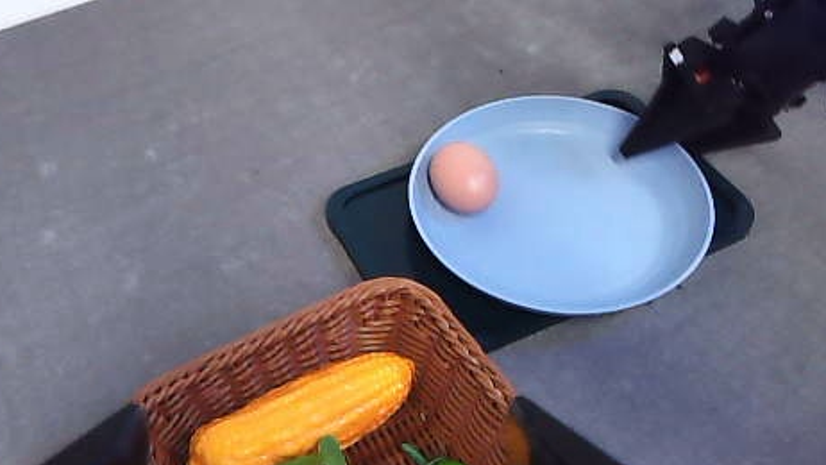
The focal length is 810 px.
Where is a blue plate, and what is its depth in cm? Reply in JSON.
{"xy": [583, 228], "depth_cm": 57.9}
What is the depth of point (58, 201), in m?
0.63
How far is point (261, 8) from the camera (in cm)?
77.7
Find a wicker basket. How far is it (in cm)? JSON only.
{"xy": [281, 351], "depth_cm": 47.0}
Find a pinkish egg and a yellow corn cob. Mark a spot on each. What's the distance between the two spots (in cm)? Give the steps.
Pinkish egg: at (463, 177), depth ≈ 57.0 cm
Yellow corn cob: at (301, 422), depth ≈ 43.5 cm
Difference across the image ≈ 17.6 cm
Depth difference = 57.0 - 43.5 = 13.5 cm
Distance = √(difference across the image² + depth difference²) = √(17.6² + 13.5²) = 22.2 cm
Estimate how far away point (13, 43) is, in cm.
76.1
